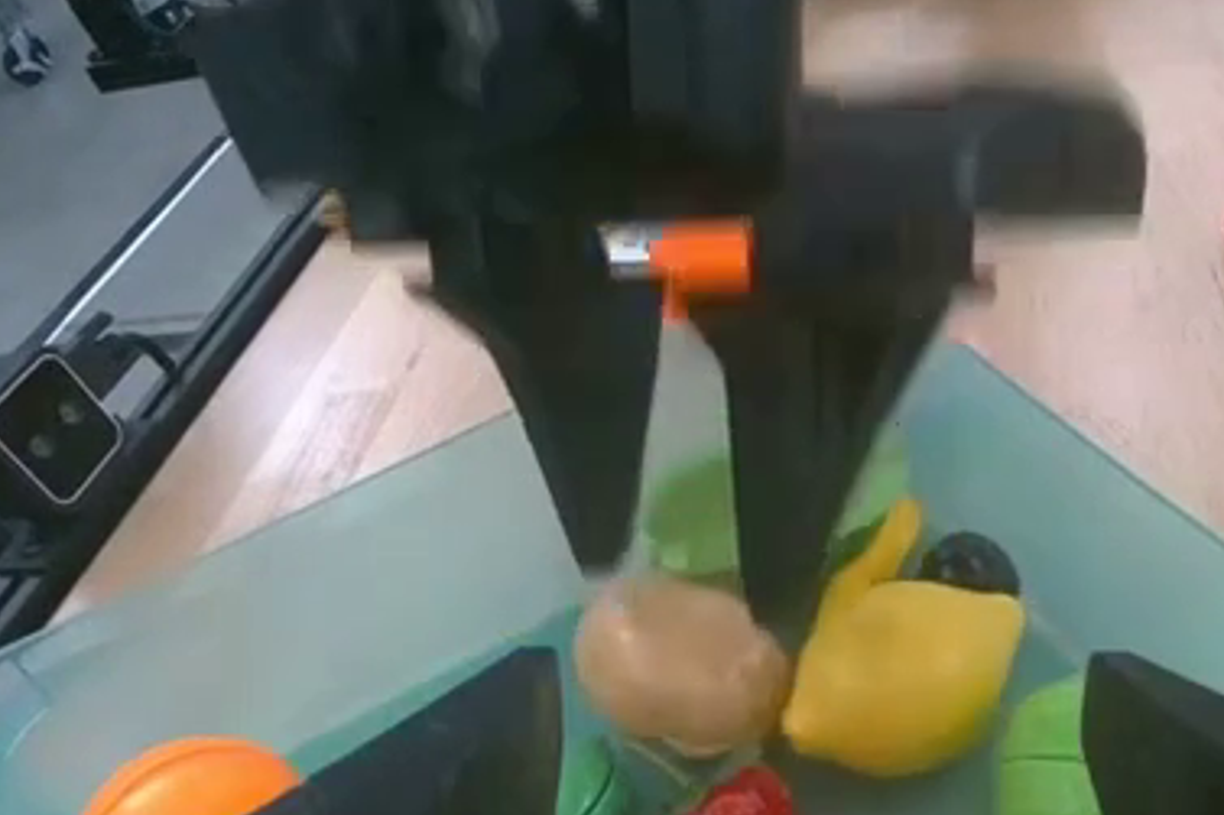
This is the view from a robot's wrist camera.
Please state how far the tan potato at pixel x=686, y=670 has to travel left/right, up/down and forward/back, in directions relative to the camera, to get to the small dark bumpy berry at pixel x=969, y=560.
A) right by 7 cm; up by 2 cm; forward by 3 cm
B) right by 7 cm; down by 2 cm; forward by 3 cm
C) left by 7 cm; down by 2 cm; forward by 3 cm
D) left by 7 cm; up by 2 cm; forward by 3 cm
A)
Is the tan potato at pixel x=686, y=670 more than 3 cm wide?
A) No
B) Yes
B)
